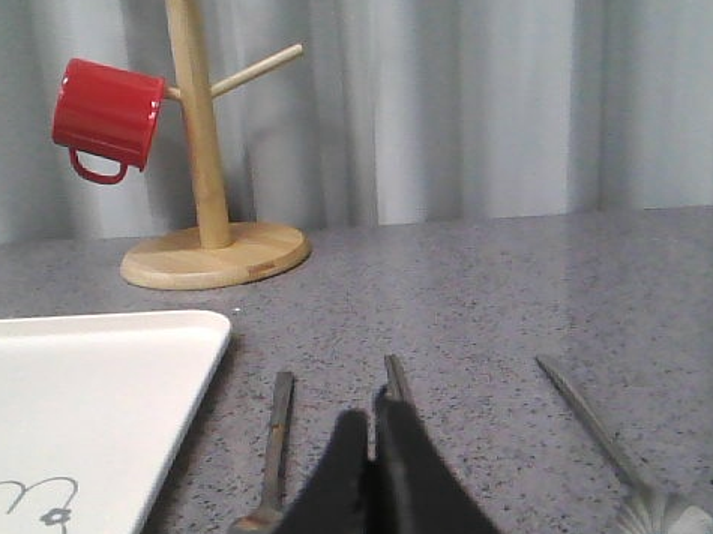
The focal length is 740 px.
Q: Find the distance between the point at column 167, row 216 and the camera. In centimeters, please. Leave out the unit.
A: 70
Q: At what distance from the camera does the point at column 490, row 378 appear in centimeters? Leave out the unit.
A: 38
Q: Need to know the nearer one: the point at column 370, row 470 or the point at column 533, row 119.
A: point at column 370, row 470
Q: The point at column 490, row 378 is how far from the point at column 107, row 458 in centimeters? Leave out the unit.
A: 19
